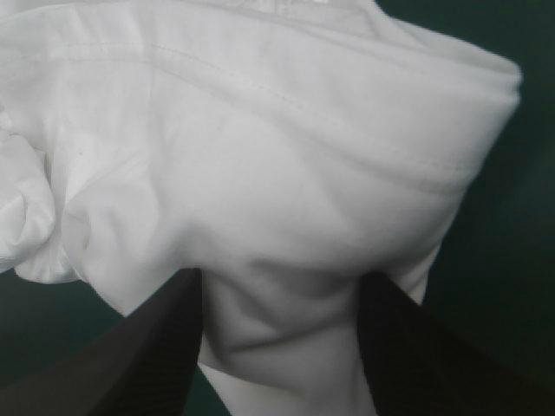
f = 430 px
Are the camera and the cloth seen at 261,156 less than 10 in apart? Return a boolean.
true
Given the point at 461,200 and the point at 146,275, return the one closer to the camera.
In the depth comparison of the point at 461,200 and the point at 146,275, the closer one is the point at 461,200.
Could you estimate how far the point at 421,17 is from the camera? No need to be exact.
From the viewpoint of this photo, the point at 421,17 is 5 in away.
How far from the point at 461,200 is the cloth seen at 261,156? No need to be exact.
The straight-line distance between the cloth seen at 261,156 and the point at 461,200 is 2 in.
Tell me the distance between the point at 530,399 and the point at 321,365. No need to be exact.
The real-world distance between the point at 530,399 and the point at 321,365 is approximately 3 in.
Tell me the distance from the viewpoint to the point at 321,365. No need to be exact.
From the viewpoint of this photo, the point at 321,365 is 5 in away.
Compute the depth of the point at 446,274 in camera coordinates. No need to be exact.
The estimated depth of the point at 446,274 from the camera is 5 in.
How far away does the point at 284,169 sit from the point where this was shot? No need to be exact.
The distance between the camera and the point at 284,169 comes out to 5 in.
